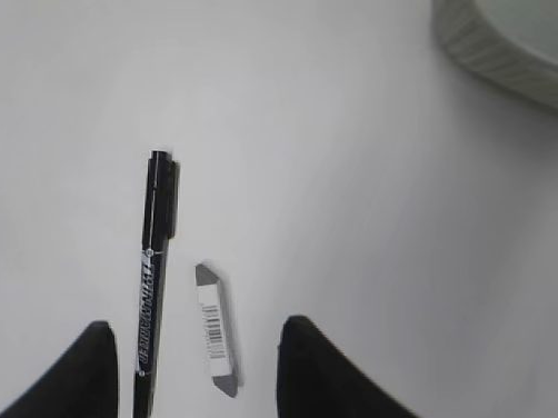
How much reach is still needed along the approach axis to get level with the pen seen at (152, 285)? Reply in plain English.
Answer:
The axial distance from the jaws to the pen seen at (152, 285) is 135 mm.
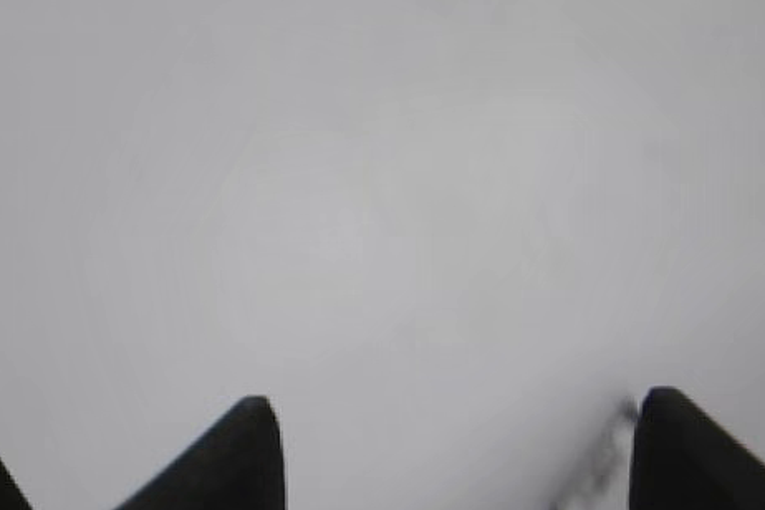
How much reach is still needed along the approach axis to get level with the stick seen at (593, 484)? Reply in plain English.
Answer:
The axial distance from the jaws to the stick seen at (593, 484) is 151 mm.
